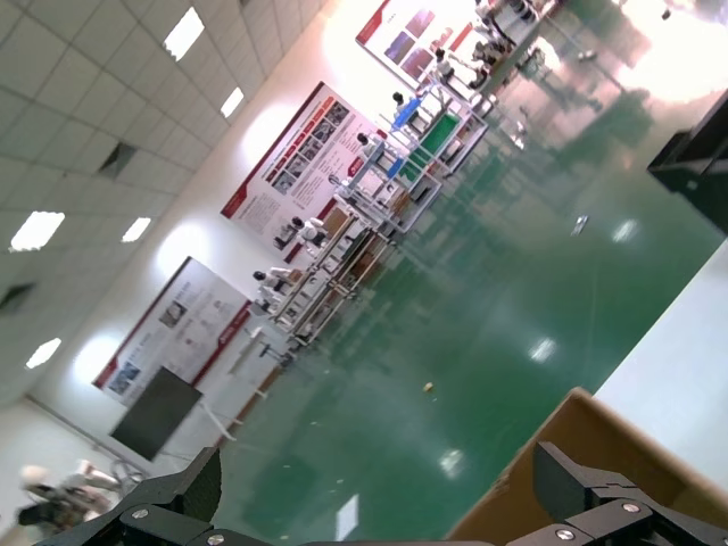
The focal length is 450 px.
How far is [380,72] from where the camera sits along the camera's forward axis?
6967mm

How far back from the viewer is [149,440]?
22.391 feet

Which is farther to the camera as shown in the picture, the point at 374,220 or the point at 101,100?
the point at 374,220

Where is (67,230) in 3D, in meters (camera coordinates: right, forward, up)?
(-3.332, 5.024, 0.461)

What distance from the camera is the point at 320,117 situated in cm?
710.3

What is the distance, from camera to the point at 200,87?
5490 millimetres

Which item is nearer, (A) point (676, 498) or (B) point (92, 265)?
(A) point (676, 498)

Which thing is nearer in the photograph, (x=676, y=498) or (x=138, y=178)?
(x=676, y=498)

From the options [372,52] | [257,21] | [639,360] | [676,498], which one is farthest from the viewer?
[372,52]

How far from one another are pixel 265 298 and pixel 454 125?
3729 millimetres

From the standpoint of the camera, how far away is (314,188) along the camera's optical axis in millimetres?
7286

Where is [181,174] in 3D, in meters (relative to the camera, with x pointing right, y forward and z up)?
(-2.668, 6.611, 1.432)

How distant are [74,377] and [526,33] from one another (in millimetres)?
7869

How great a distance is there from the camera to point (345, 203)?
6.648 m

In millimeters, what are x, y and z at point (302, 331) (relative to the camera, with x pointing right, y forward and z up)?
(-888, 6741, -913)

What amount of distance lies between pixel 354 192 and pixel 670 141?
6.185 m

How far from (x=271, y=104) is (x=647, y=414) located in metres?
7.309

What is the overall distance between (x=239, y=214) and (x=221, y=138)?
122.7 cm

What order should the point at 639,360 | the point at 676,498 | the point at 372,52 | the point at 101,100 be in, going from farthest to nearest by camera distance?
1. the point at 372,52
2. the point at 101,100
3. the point at 639,360
4. the point at 676,498

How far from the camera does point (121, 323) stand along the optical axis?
715.3 centimetres

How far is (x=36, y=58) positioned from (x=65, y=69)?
0.984 feet

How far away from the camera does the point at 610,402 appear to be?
55.2cm

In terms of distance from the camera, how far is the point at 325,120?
279.98 inches
